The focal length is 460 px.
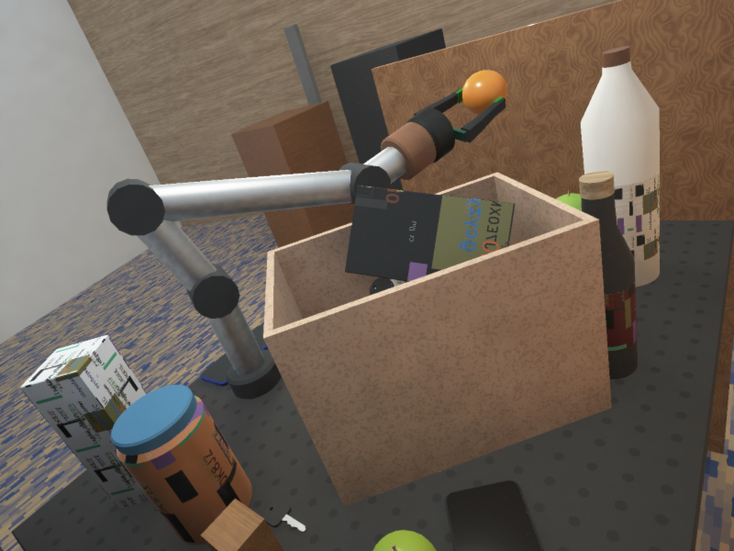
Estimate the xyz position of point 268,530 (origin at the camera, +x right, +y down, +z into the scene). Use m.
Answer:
(-0.090, 0.231, 0.416)

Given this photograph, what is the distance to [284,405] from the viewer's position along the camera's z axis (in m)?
0.645

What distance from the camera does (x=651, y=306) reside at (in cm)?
60.5

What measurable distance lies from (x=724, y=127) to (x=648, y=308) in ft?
1.296

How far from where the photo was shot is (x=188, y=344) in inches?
91.90

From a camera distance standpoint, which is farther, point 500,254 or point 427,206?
point 427,206

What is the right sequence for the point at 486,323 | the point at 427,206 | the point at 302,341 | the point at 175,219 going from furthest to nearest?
the point at 175,219 → the point at 427,206 → the point at 486,323 → the point at 302,341

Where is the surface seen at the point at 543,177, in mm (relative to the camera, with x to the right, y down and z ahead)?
(377, -209, 979)

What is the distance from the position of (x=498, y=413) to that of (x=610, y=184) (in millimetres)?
246

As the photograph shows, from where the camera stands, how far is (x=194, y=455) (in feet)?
1.456

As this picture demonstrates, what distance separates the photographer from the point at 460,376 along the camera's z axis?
43.2cm

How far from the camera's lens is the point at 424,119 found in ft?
2.249

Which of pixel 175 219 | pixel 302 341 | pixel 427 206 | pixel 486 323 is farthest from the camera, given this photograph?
pixel 175 219

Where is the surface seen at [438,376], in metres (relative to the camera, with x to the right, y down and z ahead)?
(0.066, 0.094, 0.427)

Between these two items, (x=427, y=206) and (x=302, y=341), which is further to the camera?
(x=427, y=206)

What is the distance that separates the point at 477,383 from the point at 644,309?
31.3 centimetres

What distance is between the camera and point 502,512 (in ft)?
1.355

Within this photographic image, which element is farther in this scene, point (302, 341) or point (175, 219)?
point (175, 219)

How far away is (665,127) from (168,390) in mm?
888

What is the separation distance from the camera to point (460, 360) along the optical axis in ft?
1.393

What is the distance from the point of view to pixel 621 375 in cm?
51.4

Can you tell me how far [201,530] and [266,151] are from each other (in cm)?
250.0

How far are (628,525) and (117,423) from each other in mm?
472
